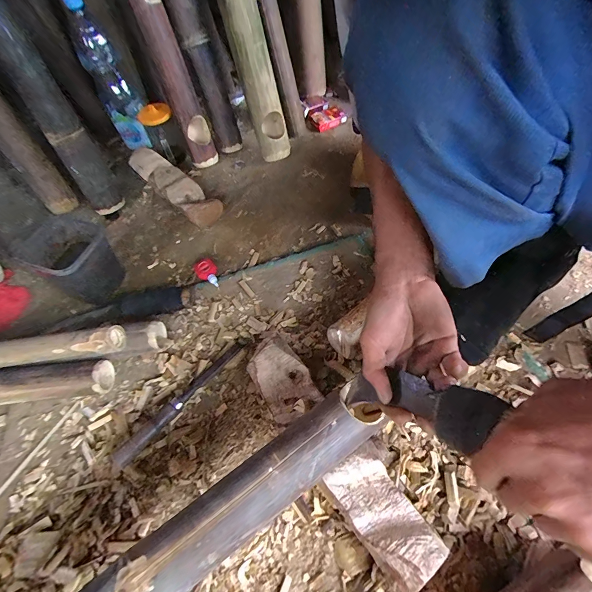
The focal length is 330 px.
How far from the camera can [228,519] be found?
331mm

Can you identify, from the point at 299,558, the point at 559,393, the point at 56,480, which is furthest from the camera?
the point at 56,480

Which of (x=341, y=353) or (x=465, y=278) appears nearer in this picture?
(x=465, y=278)

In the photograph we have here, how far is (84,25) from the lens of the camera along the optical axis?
27.39 inches

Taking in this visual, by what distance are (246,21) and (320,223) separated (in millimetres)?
414

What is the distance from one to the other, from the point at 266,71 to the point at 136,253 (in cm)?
47.7

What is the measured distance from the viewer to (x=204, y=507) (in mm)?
340

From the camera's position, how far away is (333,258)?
2.135 ft

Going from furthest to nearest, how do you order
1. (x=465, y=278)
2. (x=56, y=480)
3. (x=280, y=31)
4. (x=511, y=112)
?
(x=280, y=31) → (x=56, y=480) → (x=465, y=278) → (x=511, y=112)

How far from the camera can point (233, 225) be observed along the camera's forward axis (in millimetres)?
725

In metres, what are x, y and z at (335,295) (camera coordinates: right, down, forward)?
(0.073, -0.001, 0.605)

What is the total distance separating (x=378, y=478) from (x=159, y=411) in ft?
1.057

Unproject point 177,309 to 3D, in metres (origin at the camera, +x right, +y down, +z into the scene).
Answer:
(-0.215, 0.025, 0.600)

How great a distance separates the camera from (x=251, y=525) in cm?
33.4

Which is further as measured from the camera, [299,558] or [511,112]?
[299,558]

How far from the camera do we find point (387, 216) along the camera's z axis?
365 mm

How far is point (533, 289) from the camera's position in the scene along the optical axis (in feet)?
1.371

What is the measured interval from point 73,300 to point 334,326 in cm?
49.3

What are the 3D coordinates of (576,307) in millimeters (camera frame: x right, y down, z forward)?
(303, 12, 358)

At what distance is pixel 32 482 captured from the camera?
45.6 cm

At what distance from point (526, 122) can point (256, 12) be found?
27.38 inches

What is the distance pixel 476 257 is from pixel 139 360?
1.691ft

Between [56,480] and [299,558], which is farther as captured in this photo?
[56,480]
